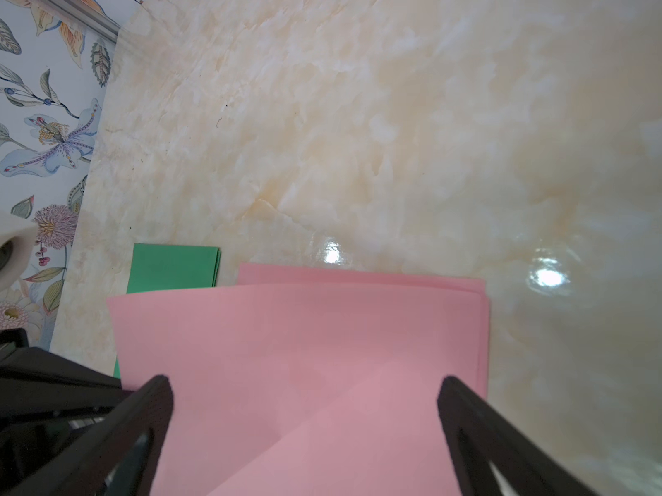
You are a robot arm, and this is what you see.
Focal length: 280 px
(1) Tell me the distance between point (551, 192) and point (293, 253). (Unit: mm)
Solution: Best guess: 157 mm.
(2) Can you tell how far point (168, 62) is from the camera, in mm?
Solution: Close to 407 mm.
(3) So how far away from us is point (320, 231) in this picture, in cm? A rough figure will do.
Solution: It's 21 cm away.
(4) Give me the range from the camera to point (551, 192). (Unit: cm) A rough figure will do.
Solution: It's roughly 14 cm from the lens.
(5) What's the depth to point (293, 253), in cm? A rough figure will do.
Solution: I'd estimate 22 cm.
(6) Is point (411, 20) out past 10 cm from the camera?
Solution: Yes
